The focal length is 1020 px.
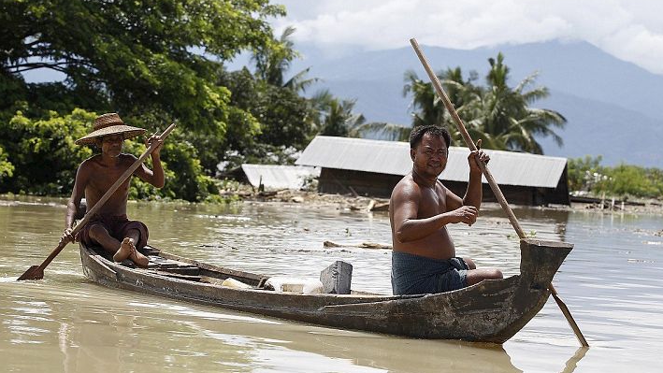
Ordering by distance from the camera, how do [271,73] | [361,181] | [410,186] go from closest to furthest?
1. [410,186]
2. [361,181]
3. [271,73]

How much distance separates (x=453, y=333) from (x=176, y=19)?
742 inches

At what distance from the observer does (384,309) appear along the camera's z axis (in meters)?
6.17

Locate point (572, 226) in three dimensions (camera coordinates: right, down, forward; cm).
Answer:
(540, 90, 2267)

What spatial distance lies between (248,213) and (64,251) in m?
10.4

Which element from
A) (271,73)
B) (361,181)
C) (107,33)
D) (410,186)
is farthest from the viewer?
(271,73)

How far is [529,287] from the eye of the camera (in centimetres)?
574

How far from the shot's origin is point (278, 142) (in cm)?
4071

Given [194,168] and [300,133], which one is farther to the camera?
[300,133]

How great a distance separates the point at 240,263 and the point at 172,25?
14.0 m

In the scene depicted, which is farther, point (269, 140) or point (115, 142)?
point (269, 140)

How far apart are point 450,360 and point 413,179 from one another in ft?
3.88

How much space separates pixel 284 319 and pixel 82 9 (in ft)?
53.1

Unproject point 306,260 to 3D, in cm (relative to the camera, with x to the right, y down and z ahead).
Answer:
(-28, 81, 1121)

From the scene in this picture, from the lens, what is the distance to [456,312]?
5966mm

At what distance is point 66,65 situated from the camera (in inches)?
916

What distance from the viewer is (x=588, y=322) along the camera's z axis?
7484 millimetres

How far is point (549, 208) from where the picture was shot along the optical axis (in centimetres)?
3398

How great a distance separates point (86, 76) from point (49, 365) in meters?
18.9

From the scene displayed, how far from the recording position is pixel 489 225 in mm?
21480

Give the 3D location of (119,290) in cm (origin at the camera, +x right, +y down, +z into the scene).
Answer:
(-163, 80, 783)

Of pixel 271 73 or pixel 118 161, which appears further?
pixel 271 73

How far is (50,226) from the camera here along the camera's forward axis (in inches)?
541
